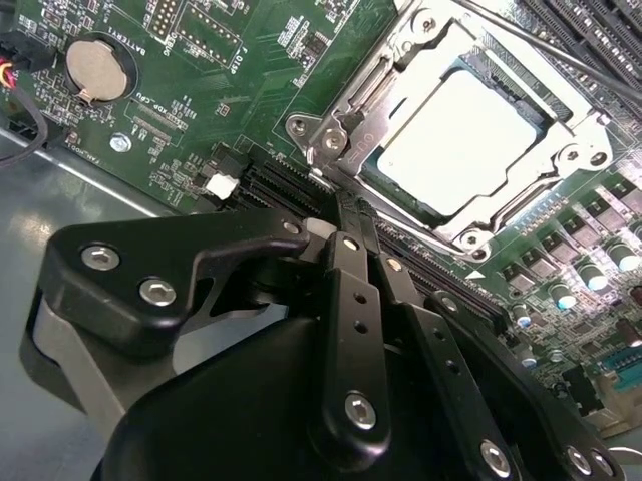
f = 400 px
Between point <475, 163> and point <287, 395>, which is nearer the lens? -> point <287, 395>
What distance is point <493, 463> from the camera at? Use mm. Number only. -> 63
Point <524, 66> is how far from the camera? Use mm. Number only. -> 125
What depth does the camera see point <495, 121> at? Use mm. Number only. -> 129
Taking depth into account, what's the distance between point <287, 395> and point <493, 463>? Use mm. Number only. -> 35
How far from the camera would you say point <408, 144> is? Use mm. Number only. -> 137
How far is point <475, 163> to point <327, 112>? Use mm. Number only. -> 55
